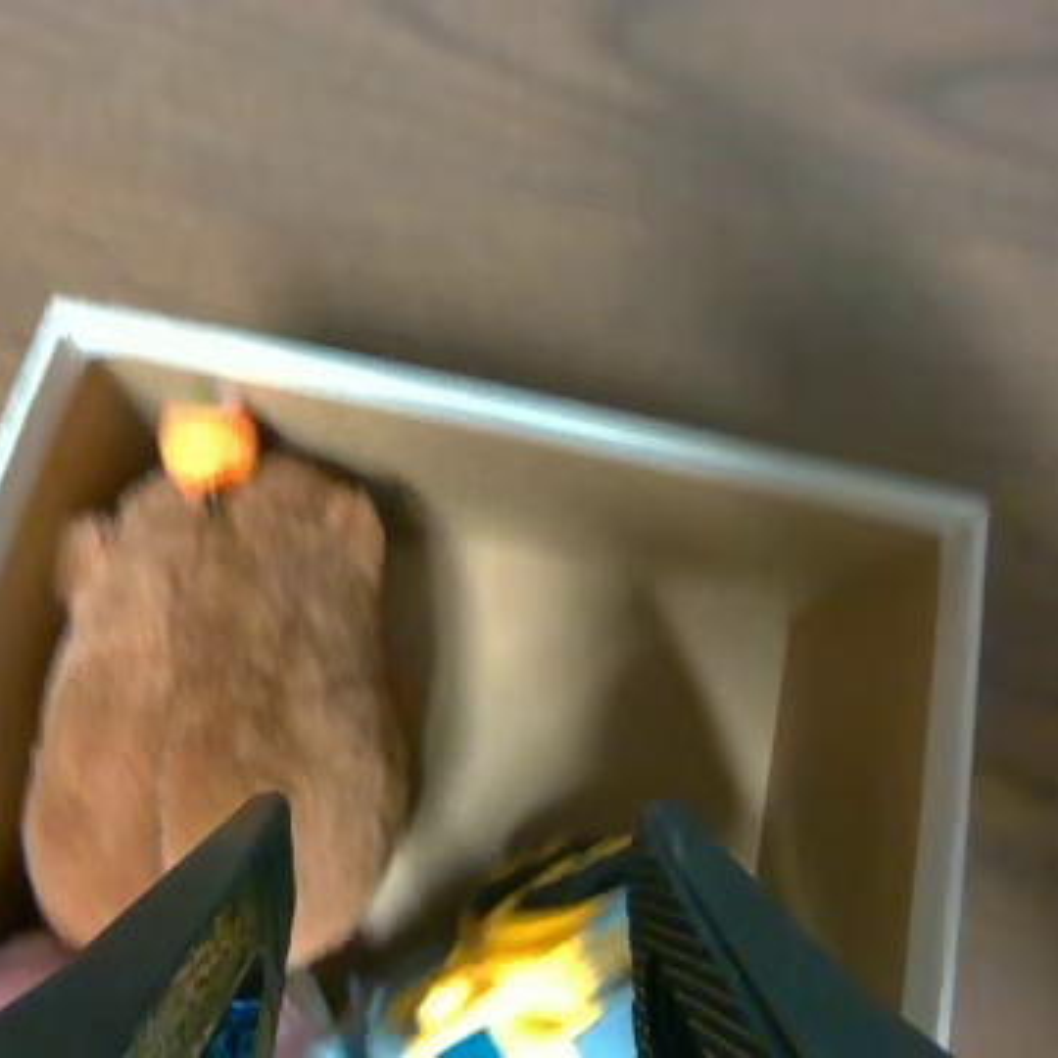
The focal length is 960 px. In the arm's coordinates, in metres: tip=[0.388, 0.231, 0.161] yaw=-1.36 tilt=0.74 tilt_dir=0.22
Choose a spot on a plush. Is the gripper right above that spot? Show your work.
Plush: pixel (216, 700)
Where the gripper would land: (465, 850)
Gap right in the image ≈ -0.044 m
Gap up in the image ≈ 0.027 m
Image right, in the arm's axes = (cos(yaw), sin(yaw)) = (cos(-1.36), sin(-1.36)) = (0.209, -0.978)
Image up, in the arm's axes = (-sin(yaw), cos(yaw)) = (0.978, 0.209)
Move = gap right · image right + gap up · image up = -0.044 · (0.209, -0.978) + 0.027 · (0.978, 0.209) = (0.017, 0.049) m
New position = tip + move = (0.388, 0.231) + (0.017, 0.049) = (0.405, 0.280) m
Length of the move = √(0.017² + 0.049²) = 0.052 m
Lined up (within 0.02 m)? 0.052 ≥ 0.02, so no
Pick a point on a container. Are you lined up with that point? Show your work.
Container: pixel (686, 601)
Where the gripper would land: (465, 850)
Gap right in the image ≈ 0.064 m
Gap up in the image ≈ 0.069 m
Image right, in the arm's axes = (cos(yaw), sin(yaw)) = (cos(-1.36), sin(-1.36)) = (0.209, -0.978)
Image up, in the arm's axes = (-sin(yaw), cos(yaw)) = (0.978, 0.209)
Move = gap right · image right + gap up · image up = 0.064 · (0.209, -0.978) + 0.069 · (0.978, 0.209) = (0.081, -0.048) m
New position = tip + move = (0.388, 0.231) + (0.081, -0.048) = (0.469, 0.183) m
Length of the move = √(0.081² + (-0.048)²) = 0.094 m
Lined up (within 0.02 m)? 0.094 ≥ 0.02, so no
